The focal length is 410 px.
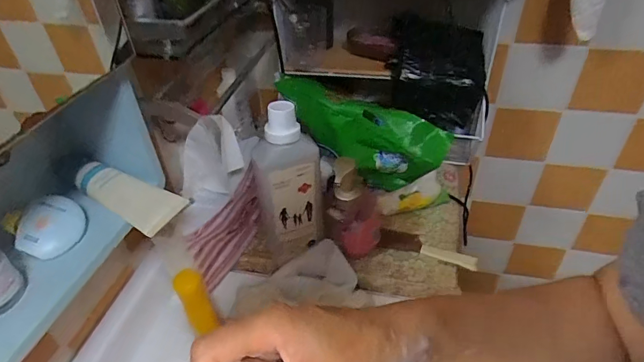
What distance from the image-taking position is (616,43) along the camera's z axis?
0.880 m

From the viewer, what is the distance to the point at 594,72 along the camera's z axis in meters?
0.929

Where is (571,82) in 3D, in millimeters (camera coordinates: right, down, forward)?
(608, -241, 1007)

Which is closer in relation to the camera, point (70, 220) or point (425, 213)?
point (70, 220)

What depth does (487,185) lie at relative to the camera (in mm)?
1207

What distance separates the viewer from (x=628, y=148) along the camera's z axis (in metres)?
1.038

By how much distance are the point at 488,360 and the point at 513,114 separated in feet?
3.141

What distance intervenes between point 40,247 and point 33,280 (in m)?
0.032

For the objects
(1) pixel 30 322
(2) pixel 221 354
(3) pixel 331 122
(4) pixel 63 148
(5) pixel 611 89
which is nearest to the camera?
(2) pixel 221 354

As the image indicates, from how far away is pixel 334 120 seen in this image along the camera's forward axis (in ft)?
2.057

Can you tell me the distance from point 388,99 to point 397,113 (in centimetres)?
26.4

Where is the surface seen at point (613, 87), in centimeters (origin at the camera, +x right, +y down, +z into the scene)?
(69.8, -22.5, 99.1)

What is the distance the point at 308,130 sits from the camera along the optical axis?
2.131ft

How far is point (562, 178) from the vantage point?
1120 millimetres

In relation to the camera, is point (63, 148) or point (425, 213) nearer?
point (63, 148)

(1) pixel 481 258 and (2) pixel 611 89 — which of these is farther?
(1) pixel 481 258

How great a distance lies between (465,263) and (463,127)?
1.007 ft

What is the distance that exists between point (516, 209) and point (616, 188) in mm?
259

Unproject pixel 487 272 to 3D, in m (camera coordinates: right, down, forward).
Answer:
(0.550, 0.305, 1.372)

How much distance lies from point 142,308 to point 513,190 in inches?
40.93

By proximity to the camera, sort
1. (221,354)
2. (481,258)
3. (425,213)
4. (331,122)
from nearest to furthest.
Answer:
(221,354) → (331,122) → (425,213) → (481,258)

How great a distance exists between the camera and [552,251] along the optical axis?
4.223 feet

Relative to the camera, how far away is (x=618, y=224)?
1193 mm
